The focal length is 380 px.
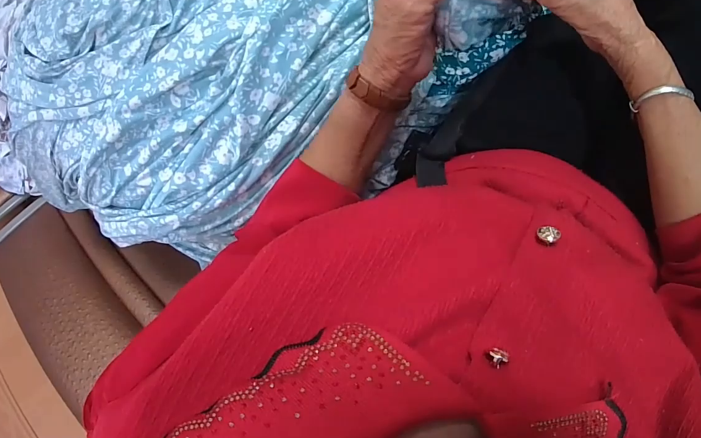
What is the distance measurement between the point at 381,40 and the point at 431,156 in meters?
0.111

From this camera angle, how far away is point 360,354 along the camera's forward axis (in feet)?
0.474

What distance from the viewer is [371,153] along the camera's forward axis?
1.031 feet

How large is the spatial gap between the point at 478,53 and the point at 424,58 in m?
0.068

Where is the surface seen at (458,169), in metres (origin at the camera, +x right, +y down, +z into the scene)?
(0.084, -0.038, 0.288)

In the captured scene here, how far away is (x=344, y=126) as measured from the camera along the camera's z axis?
28.5cm

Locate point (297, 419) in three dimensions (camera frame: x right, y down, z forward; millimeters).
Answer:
(-20, 71, 120)

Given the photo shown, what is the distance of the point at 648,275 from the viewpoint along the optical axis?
21.4 centimetres

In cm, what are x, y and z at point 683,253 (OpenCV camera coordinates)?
(22.5, 3.0, 18.5)

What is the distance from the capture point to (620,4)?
0.153m

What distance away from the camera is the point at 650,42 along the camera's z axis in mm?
154

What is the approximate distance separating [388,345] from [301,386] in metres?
0.038

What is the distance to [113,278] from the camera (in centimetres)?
52.6

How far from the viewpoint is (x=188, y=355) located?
0.476ft

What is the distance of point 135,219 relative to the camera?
1.129ft
